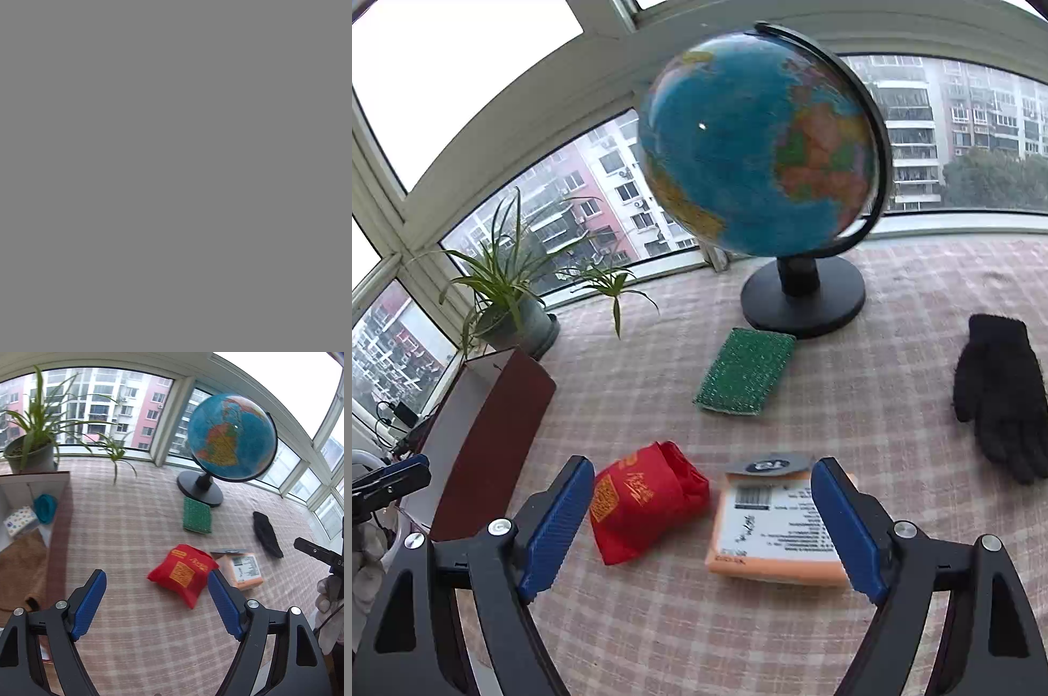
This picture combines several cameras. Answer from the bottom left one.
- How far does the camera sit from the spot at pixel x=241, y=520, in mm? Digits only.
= 539
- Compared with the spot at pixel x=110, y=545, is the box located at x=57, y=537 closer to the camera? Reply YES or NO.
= YES
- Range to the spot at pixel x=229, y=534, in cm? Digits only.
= 46.2
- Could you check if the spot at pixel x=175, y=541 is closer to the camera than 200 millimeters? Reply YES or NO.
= NO
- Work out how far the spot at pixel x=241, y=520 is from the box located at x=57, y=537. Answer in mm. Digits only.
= 537
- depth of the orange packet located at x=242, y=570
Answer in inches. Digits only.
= 13.1
